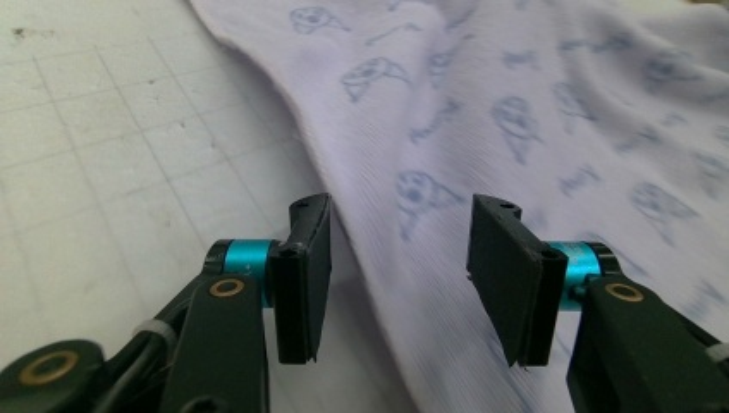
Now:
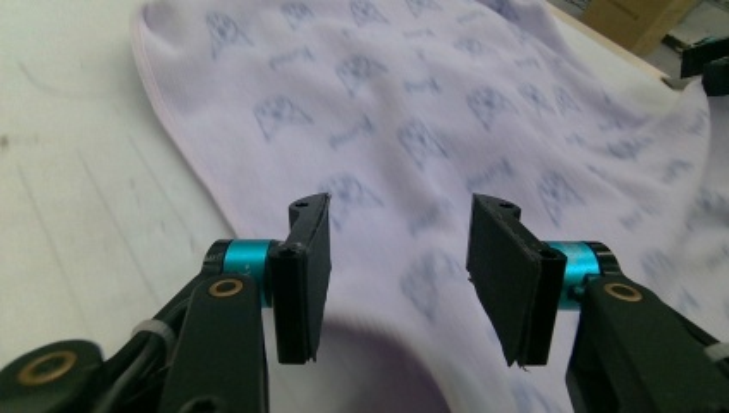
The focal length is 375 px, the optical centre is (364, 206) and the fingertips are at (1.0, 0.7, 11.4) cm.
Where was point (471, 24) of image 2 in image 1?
out of view
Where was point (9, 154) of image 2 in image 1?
[24, 42]
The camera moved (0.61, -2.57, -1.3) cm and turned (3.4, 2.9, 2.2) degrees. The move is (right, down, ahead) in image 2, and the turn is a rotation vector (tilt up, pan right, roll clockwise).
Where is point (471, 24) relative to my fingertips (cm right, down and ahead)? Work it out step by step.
Match in image 1: out of view, so can't triangulate
Depth ≈ 29.7 cm
Right of the camera ≈ 8.6 cm
Down from the camera ≈ -14.5 cm
From the fingertips = (right, down, depth) - fingertips = (8.6, -14.5, 29.7) - (1.0, 0.7, 11.4) = (7.6, -15.2, 18.3) cm
If I closed now, would that point be between the fingertips? no
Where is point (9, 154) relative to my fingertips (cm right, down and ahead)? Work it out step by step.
Match in image 1: (24, 42)
Lens distortion: small
Without the rotation = (24, 42) rotated by (-3.4, -2.9, -2.2) degrees = (-9, 74)
Shift in y = 74 - 154 = -80 px
Pixels from centre = 74 - 206 = -132 px
Depth = (focal length × move down - pixels from centre × move ahead) / shift = (375 × (-2.57) - (-132) × (-1.3)) / (-80) = (-963.75 - 171.6) / (-80) = -1135.35 / (-80) = 14.2 cm
Right of the camera ≈ -13.6 cm
Down from the camera ≈ -2.0 cm
From the fingertips = (right, down, depth) - fingertips = (-13.6, -2.0, 14.2) - (1.0, 0.7, 11.4) = (-14.6, -2.7, 2.8) cm
If I closed now, would that point be between the fingertips? no
